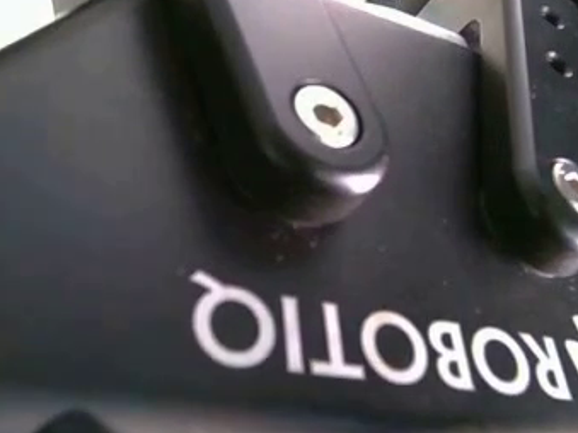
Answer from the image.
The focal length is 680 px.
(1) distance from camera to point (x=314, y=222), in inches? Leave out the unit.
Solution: 2.9
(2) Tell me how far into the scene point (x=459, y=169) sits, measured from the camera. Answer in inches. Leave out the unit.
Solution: 3.6
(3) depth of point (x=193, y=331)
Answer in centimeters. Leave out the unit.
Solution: 6.3
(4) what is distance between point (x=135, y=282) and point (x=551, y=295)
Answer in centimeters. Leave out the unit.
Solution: 5.4
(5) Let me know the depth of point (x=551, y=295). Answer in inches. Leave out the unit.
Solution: 3.4
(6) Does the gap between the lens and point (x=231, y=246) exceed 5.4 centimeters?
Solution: yes
